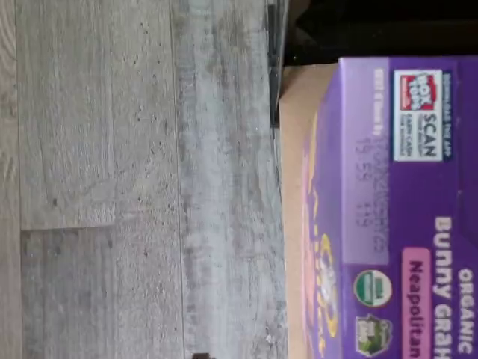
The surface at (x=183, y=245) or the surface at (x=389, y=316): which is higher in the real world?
The surface at (x=389, y=316)

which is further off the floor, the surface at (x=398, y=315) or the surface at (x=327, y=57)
The surface at (x=398, y=315)

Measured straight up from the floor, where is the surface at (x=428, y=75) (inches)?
About 10.8 inches

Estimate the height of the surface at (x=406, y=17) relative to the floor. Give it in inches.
About 5.3 inches

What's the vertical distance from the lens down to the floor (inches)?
About 15.7 inches

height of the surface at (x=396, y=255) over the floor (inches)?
About 10.8 inches

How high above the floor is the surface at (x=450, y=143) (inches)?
About 10.9 inches

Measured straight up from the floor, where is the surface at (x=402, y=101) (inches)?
About 10.8 inches

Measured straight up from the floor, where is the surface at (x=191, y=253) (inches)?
About 0.0 inches

